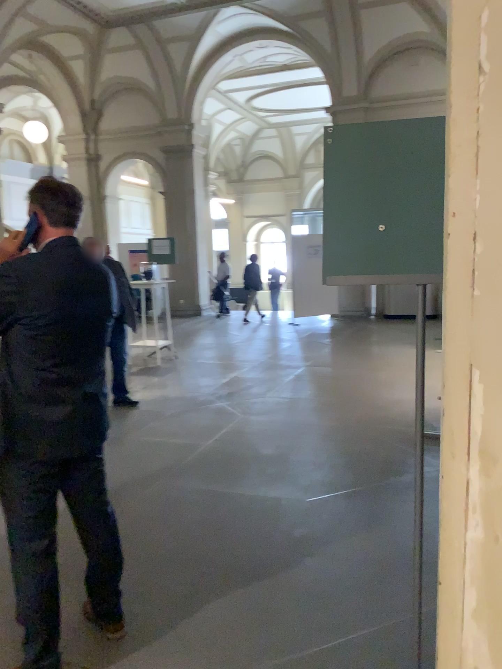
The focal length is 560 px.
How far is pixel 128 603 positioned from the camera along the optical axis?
243 centimetres

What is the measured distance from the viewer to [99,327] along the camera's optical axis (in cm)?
194

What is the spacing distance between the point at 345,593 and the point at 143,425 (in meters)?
2.82

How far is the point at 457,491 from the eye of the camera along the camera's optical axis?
700 millimetres

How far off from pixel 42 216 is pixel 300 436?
3144 mm

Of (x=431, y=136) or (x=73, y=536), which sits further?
(x=73, y=536)

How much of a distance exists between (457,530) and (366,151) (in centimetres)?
99

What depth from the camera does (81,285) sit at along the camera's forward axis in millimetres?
1889

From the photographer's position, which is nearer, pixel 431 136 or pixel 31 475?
pixel 431 136

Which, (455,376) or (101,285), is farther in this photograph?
(101,285)

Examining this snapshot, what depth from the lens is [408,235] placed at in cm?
138

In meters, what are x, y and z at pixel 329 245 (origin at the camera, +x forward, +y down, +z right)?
(1.41, -0.22, 0.20)

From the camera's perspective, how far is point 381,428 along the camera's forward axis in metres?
4.64

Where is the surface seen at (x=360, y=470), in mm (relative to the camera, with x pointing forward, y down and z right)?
(3805, 942, 743)

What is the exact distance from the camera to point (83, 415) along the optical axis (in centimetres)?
195

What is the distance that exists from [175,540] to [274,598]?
71cm

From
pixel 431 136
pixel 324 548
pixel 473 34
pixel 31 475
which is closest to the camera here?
pixel 473 34

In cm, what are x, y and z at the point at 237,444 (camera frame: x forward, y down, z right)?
(444, 89, -11)

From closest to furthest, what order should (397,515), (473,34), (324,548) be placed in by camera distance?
(473,34), (324,548), (397,515)

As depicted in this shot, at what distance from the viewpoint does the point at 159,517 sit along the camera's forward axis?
10.5 feet

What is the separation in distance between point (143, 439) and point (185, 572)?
2.02 meters

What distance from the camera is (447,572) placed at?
0.72 m

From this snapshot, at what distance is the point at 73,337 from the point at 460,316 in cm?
148
